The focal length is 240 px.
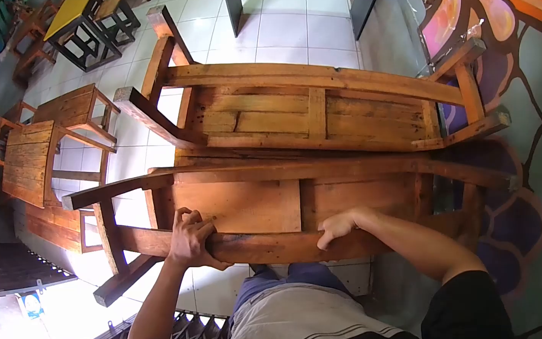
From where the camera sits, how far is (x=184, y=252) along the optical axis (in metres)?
0.453

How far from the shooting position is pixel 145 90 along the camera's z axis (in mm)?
521

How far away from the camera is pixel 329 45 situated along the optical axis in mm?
1696

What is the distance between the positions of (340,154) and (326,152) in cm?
4.9

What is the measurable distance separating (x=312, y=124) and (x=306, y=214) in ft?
0.998

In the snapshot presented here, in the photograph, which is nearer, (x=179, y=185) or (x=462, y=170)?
(x=462, y=170)

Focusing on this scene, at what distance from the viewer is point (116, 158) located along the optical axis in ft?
5.582

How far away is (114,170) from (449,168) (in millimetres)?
2243

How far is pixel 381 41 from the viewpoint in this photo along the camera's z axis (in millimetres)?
1244

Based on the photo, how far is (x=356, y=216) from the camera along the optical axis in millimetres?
432

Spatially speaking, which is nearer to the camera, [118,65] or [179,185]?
[179,185]

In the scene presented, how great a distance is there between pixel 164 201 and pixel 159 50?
1.612 feet

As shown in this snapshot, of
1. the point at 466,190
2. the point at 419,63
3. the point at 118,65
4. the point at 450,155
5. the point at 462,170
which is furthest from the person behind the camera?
the point at 118,65

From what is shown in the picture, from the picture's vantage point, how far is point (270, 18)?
1.731 metres

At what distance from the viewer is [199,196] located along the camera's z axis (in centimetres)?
74.3

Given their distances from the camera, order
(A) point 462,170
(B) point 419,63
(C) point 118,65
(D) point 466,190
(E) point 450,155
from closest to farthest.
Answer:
(D) point 466,190 < (A) point 462,170 < (E) point 450,155 < (B) point 419,63 < (C) point 118,65

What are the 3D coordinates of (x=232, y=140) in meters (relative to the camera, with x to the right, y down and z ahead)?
(-0.127, -0.093, 0.754)

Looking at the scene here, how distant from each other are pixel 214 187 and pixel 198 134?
0.179m

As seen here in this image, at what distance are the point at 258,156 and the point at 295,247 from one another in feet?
1.327

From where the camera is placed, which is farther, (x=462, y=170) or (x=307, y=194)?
(x=307, y=194)

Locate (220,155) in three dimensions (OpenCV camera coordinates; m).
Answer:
(-0.180, -0.049, 0.827)

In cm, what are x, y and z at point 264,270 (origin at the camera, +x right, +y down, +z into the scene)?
(-5.2, 63.1, 138.3)

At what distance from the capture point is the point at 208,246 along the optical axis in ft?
1.586
